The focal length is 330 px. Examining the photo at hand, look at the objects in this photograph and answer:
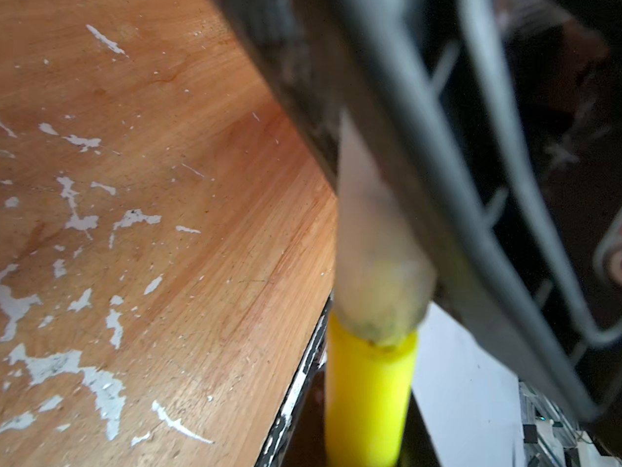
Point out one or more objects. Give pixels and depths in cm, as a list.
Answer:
- yellow pen (367, 400): 6.1 cm

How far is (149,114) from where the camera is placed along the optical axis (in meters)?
0.286

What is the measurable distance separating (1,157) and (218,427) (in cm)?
21.2

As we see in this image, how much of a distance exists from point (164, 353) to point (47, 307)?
7.2 centimetres

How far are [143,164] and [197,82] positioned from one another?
0.104m

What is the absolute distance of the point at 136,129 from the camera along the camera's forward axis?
27.6cm

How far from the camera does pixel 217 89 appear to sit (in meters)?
0.340

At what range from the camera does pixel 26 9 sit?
24.7 centimetres

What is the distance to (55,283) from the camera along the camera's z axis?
8.71 inches

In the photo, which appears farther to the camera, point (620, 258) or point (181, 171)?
point (181, 171)

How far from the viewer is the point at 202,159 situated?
1.011ft

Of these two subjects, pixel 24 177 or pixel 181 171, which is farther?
pixel 181 171

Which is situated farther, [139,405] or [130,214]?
[130,214]

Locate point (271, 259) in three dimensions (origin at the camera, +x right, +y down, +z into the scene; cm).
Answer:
(-3.5, 2.1, 32.9)

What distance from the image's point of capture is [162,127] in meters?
0.290

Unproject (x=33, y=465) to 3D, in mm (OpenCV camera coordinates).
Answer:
(-137, 107, 199)

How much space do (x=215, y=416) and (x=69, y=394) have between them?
0.296ft

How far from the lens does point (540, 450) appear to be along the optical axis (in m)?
0.595
